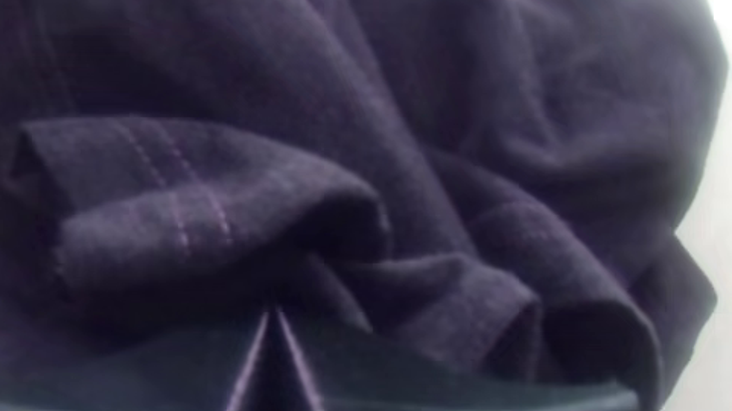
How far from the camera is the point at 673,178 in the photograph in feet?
0.421

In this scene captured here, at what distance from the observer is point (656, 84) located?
0.125m

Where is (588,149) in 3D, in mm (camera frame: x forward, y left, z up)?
(124, -57, 13)

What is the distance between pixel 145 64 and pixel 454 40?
0.076 meters

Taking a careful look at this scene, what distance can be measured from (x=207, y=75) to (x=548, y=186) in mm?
85

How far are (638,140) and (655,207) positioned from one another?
21 mm

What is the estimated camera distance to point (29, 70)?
0.112 metres

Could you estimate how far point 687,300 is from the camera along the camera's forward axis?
134 millimetres

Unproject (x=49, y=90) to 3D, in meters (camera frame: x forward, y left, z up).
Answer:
(0.112, 0.079, 0.029)

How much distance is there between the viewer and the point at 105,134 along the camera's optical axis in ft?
0.337

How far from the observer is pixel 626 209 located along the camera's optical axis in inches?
5.10

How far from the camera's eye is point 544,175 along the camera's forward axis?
123mm

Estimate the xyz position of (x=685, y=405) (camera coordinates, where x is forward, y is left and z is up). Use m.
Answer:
(0.153, -0.118, -0.072)

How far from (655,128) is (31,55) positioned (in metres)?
0.166

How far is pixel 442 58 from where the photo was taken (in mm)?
129

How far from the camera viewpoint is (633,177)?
127 millimetres

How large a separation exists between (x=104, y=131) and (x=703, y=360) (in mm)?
204

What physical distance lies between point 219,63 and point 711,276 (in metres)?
0.182
